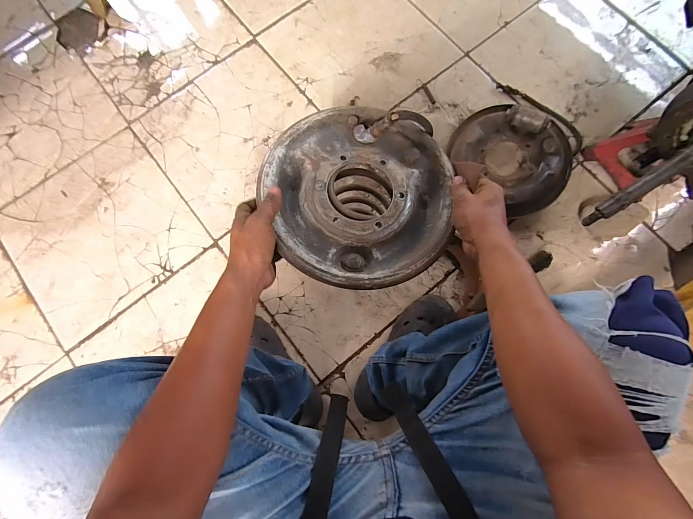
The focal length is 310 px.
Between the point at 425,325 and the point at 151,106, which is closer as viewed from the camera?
the point at 425,325

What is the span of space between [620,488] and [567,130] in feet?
2.612

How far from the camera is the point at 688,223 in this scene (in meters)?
0.728

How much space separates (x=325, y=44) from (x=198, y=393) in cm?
89.5

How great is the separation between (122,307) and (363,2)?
0.996m

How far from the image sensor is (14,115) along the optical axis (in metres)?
0.825

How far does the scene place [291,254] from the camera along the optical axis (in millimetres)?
393

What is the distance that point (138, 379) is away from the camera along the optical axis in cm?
31.6

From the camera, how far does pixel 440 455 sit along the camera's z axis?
337mm

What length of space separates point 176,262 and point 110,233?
7.14 inches

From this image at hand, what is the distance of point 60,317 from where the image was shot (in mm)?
727

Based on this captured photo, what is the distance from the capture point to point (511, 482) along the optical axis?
31.9 centimetres

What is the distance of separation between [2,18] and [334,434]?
1.357 metres

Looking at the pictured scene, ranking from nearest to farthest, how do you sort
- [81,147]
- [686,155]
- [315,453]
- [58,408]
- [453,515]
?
[58,408] → [453,515] → [315,453] → [686,155] → [81,147]

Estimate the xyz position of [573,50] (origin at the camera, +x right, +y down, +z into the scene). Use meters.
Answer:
(0.584, -0.537, 0.810)

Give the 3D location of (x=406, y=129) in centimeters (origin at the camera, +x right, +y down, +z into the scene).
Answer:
(9.0, -19.5, 47.0)

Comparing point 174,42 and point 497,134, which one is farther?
point 174,42

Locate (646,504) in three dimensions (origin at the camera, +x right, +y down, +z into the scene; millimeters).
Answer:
(197, 161, 207)

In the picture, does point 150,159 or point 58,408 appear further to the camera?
point 150,159

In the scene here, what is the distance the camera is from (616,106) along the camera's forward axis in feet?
2.582

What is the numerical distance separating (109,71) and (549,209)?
117.6cm

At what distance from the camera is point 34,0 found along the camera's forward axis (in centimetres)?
87.3

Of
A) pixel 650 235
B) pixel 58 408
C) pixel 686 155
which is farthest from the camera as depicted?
pixel 650 235
